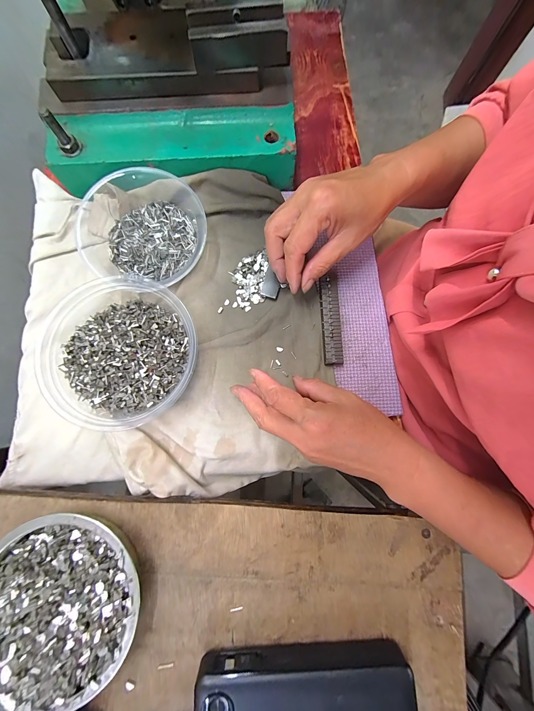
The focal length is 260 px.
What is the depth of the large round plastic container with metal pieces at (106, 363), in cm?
24.4
